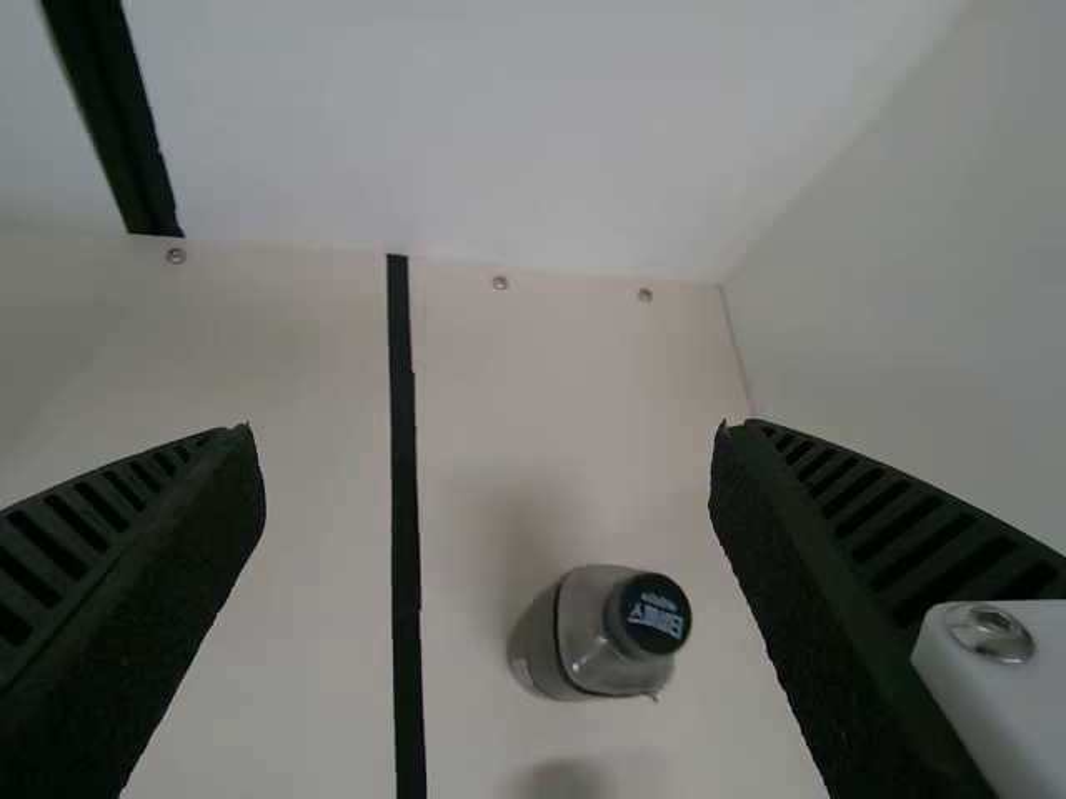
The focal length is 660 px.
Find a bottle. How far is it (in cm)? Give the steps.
Pixel: (602, 633)
Endpoints: (599, 565), (599, 696)
Apparent size = 696 − 565 = 131 px
Actual size ≈ 6.5 cm
Depth = focal length × actual size ÷ apparent size = 660 × 6.5 ÷ 131 = 32.7 cm
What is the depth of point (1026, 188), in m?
0.370
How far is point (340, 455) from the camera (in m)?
0.465
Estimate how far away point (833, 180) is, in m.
0.508
